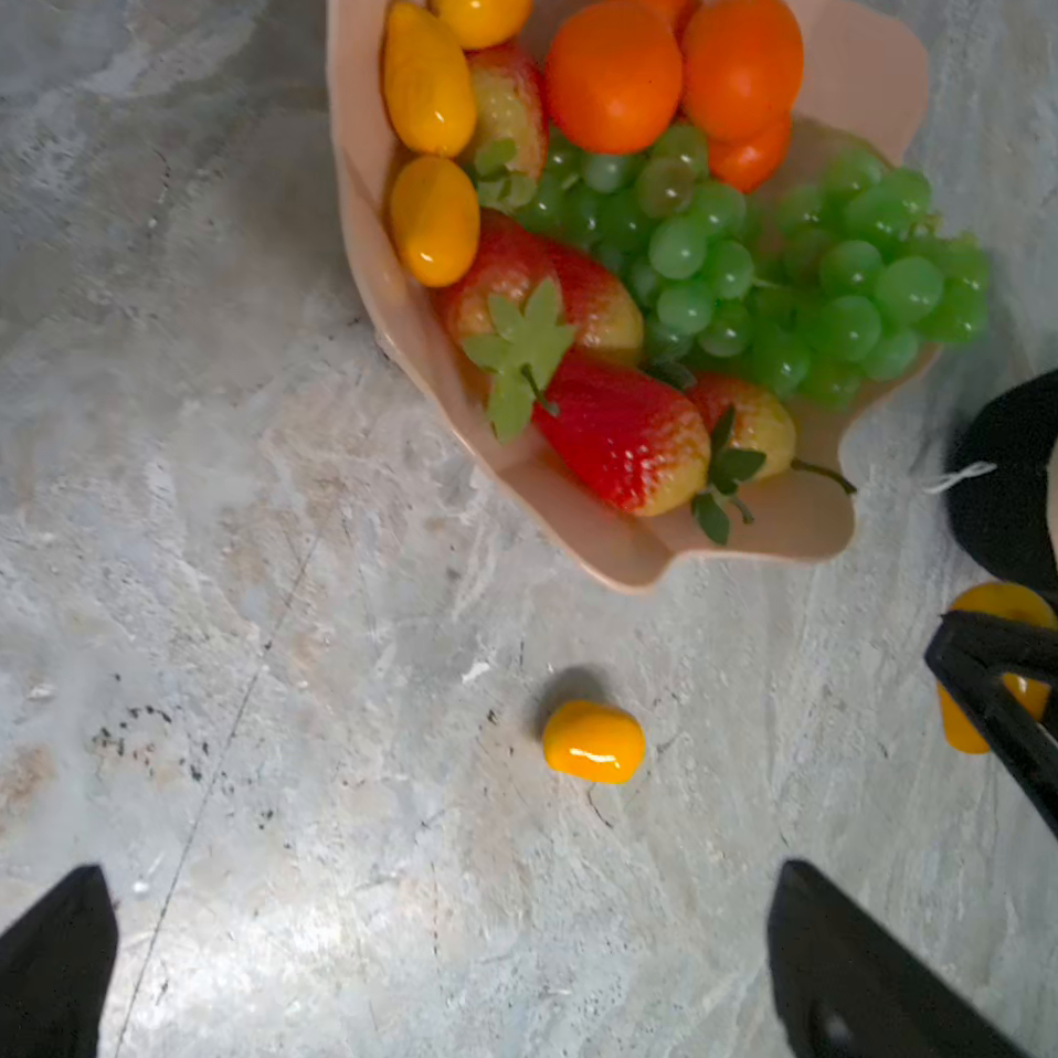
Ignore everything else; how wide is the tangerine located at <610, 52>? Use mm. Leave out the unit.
41
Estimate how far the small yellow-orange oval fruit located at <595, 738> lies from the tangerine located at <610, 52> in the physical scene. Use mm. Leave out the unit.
207
